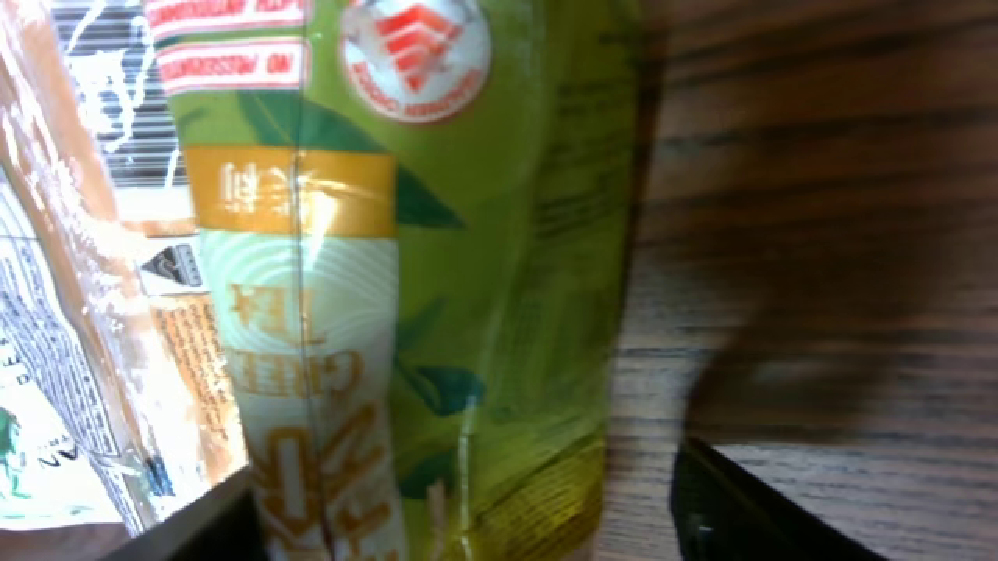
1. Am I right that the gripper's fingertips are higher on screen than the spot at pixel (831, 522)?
yes
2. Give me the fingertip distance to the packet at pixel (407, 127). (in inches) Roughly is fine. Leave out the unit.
3
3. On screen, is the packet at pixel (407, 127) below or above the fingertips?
above
